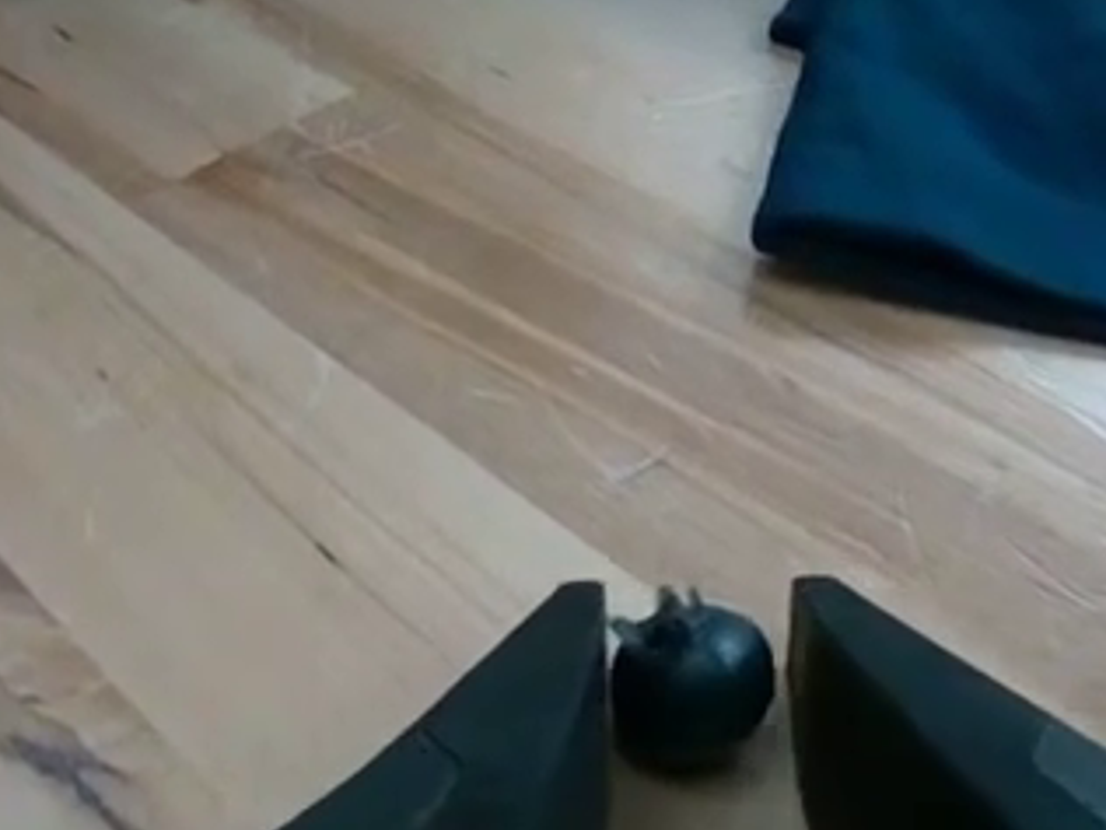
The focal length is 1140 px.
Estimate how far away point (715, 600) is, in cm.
11.7
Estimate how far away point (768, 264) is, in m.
0.156
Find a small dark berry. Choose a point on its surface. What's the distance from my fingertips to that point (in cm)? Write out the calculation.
Where the fingertips would meet: at (714, 626), depth ≈ 10.9 cm
Small dark berry: at (694, 660), depth ≈ 10.1 cm
Ahead = object depth − fingertip depth = 10.1 − 10.9 = -0.8 cm
Right of the fingertips ≈ -0.2 cm
Down from the fingertips ≈ 0.2 cm
Total distance = √(ahead² + right² + down²) = √((-0.8)² + (-0.2)² + 0.2²) = 0.8 cm
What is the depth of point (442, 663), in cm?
11.3
